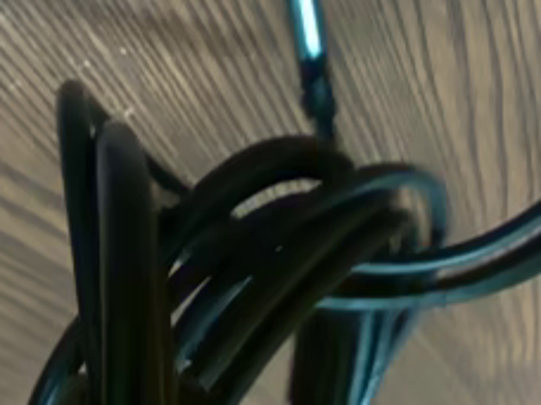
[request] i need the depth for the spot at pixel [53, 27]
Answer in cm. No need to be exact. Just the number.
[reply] 19
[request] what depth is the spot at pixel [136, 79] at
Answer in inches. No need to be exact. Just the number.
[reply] 8
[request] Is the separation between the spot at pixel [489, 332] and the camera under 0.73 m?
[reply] yep
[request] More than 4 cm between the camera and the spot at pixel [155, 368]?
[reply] yep
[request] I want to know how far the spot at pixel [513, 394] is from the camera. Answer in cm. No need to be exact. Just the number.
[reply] 45
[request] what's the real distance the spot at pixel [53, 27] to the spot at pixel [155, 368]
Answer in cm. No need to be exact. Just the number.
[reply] 13
